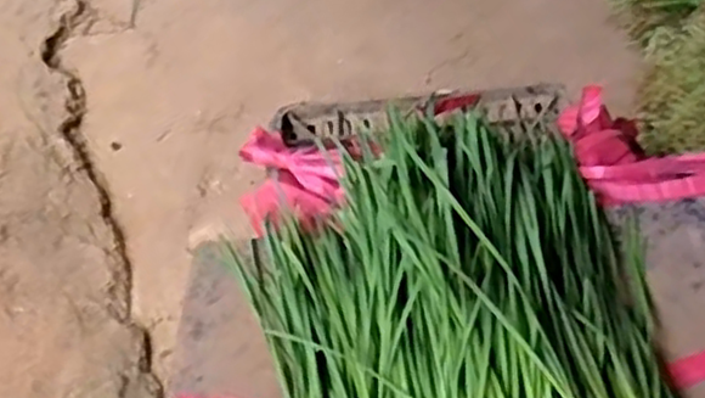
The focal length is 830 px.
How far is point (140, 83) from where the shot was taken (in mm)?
1393

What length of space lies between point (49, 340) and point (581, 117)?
25.46 inches

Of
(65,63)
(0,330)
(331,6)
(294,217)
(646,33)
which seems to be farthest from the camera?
(331,6)

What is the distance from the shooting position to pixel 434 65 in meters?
1.48

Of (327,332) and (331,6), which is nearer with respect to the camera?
(327,332)

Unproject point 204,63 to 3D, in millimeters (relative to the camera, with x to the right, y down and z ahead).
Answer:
(-237, -223, 1417)

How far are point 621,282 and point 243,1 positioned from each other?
1.17m

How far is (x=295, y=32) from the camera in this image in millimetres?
1574

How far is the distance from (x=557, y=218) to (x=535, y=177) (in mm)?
57

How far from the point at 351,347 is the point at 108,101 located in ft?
2.93

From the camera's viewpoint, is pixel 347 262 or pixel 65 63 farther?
pixel 65 63

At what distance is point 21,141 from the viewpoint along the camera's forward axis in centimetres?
125.8

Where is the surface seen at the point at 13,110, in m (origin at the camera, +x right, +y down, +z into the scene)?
(-0.489, -0.131, 1.310)

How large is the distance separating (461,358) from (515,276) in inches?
3.50

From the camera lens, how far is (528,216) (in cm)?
63.7

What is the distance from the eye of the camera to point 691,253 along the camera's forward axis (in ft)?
2.16

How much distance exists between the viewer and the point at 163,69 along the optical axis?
4.625ft

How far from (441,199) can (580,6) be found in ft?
3.33

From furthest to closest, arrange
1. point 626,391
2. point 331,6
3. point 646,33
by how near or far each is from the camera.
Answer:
point 331,6
point 646,33
point 626,391

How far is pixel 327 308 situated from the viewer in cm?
64.8

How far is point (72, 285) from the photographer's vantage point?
107.0 centimetres

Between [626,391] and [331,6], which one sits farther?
[331,6]

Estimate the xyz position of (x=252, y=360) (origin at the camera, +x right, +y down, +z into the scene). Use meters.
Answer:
(-0.073, 0.122, 0.643)
